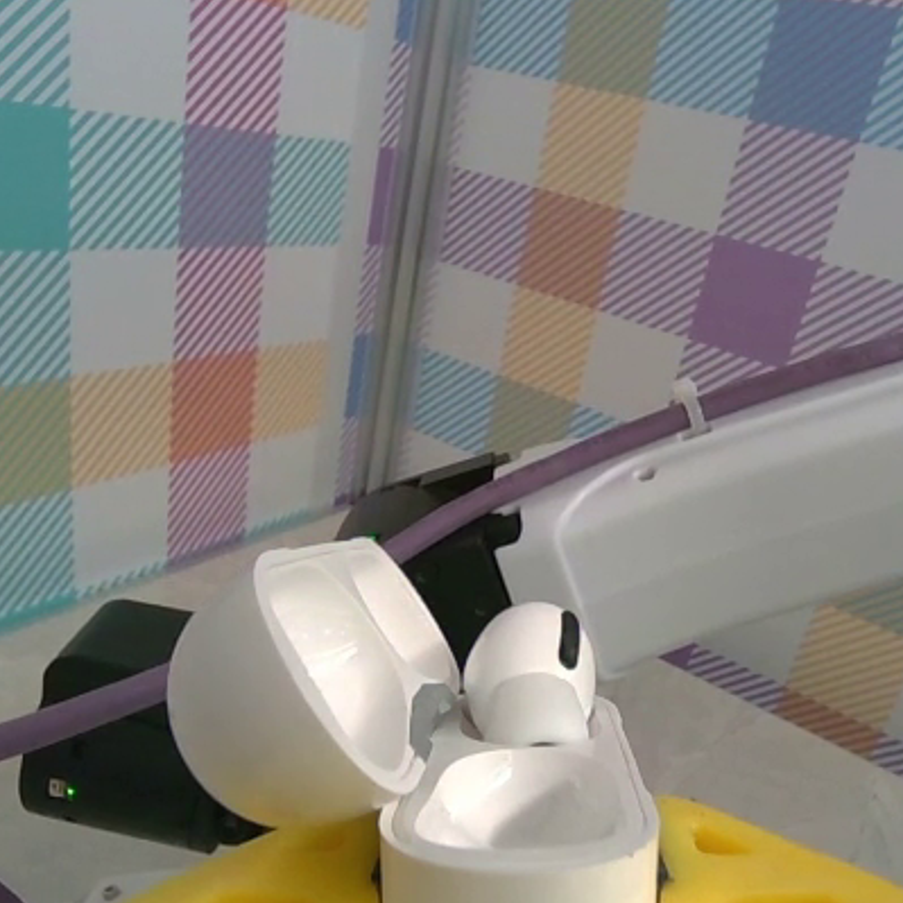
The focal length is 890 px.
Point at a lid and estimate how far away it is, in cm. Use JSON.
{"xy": [281, 677], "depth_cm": 6.0}
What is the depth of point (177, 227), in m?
0.655
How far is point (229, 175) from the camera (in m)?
0.678
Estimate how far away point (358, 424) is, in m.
0.929
